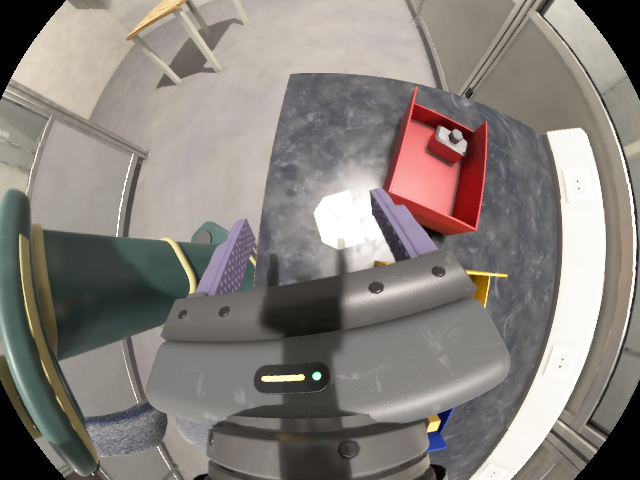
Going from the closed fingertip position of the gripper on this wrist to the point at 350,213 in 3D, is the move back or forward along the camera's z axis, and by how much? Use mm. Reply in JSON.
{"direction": "forward", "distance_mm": 149}

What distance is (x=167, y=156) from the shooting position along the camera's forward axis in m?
1.315

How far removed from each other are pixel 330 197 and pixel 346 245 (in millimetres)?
74

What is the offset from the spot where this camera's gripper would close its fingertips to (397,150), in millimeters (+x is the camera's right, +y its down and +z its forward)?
(116, -107, 111)

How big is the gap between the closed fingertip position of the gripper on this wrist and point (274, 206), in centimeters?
19.4

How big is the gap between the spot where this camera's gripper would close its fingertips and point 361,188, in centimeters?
19.4

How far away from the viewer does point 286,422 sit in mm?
30

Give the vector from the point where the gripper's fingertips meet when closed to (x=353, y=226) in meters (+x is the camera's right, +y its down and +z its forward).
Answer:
(0.056, -0.001, 0.148)

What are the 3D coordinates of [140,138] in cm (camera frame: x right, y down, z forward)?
(-179.4, -101.4, 138.2)

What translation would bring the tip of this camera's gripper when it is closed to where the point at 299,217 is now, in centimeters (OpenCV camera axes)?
(-2.4, -1.7, 17.4)

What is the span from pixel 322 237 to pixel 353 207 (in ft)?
0.206

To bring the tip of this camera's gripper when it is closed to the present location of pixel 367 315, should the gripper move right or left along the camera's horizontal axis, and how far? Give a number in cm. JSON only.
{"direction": "right", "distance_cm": 2.1}

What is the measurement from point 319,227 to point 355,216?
0.179 ft

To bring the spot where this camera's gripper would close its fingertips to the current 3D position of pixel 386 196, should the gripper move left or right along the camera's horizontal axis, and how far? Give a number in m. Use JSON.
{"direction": "right", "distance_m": 0.051}

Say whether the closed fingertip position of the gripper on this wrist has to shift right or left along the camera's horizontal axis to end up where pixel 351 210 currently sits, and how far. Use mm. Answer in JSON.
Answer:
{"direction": "right", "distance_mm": 54}

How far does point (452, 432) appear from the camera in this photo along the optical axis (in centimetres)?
26.9

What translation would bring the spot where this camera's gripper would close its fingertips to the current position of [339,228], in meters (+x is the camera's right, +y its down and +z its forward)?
(0.036, 0.002, 0.149)

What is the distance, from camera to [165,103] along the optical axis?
1.378 m

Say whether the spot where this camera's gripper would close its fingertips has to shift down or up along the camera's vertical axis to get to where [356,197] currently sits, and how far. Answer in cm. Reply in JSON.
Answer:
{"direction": "up", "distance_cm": 4.8}

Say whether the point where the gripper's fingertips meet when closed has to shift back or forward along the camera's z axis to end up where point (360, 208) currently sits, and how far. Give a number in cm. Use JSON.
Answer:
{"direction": "forward", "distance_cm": 16.7}
